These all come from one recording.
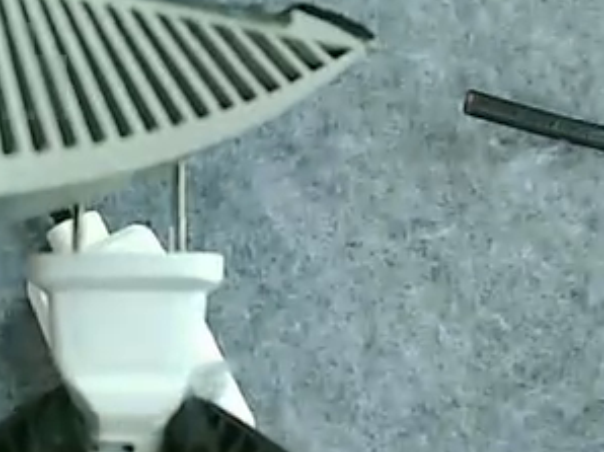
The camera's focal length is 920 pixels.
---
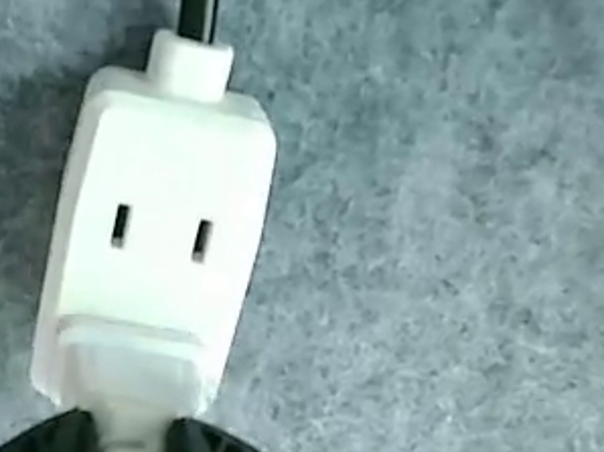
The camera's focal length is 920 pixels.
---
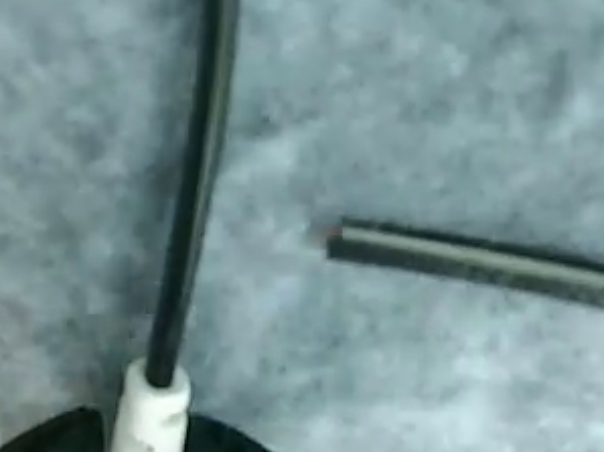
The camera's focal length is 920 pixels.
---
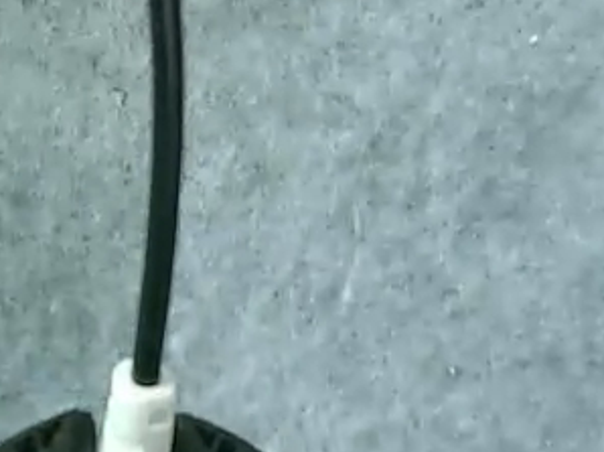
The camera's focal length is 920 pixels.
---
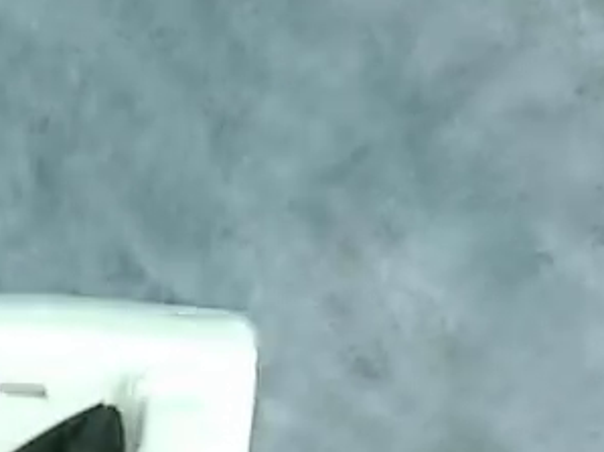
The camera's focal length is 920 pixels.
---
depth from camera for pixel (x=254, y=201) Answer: about 15.4 centimetres
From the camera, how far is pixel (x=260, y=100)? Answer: about 15.2 centimetres
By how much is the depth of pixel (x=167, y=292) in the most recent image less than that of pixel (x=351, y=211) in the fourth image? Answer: 3.0 centimetres
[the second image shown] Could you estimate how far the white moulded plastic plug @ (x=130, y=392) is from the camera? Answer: about 12.9 centimetres
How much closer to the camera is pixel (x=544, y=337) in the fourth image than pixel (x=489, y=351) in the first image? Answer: 6.4 centimetres
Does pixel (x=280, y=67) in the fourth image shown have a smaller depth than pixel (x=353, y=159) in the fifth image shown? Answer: no
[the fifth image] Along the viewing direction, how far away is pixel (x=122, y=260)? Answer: about 15.6 centimetres
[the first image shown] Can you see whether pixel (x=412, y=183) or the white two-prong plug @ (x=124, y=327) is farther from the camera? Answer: pixel (x=412, y=183)
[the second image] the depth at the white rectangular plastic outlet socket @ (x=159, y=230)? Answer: about 13.3 centimetres
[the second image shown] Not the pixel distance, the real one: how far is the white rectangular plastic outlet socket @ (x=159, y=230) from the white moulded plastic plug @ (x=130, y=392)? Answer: about 2.4 centimetres
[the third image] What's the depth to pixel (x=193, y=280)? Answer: about 12.7 centimetres
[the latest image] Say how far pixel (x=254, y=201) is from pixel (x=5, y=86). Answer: about 4.6 centimetres
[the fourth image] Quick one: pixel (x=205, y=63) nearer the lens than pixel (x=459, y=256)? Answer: no
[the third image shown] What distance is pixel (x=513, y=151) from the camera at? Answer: about 12.7 centimetres
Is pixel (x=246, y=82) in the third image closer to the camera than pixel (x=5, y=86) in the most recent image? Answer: yes
